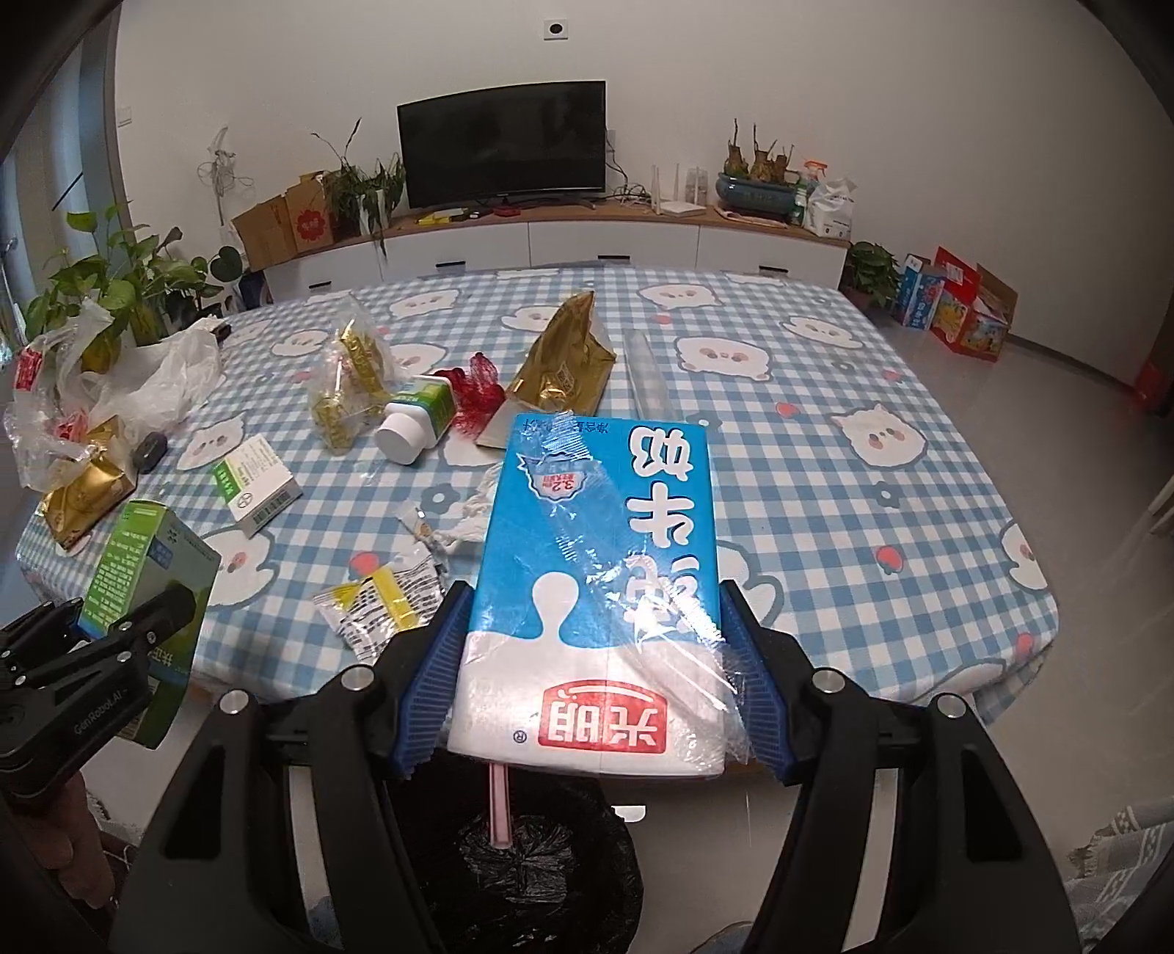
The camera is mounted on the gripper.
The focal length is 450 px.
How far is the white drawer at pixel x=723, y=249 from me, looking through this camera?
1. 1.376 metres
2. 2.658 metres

1

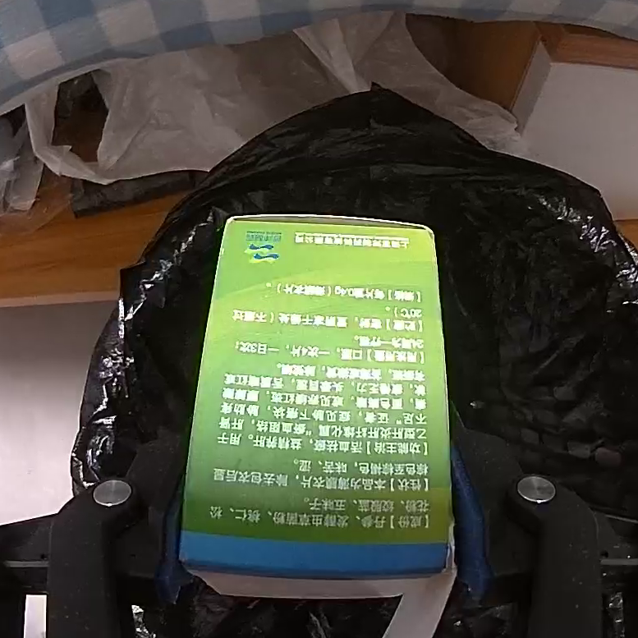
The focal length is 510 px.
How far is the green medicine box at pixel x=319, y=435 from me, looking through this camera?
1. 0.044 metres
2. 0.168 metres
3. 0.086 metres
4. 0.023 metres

3

